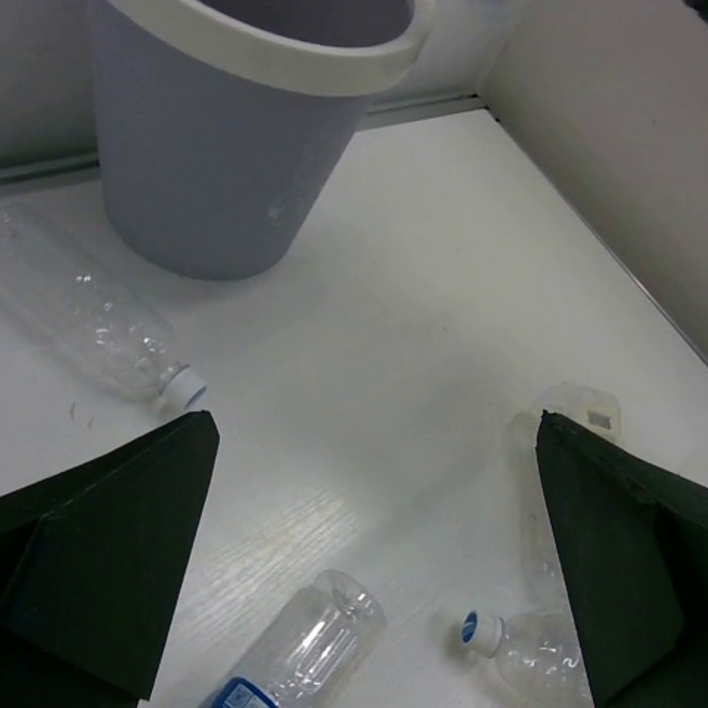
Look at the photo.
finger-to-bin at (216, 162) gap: 13.5 inches
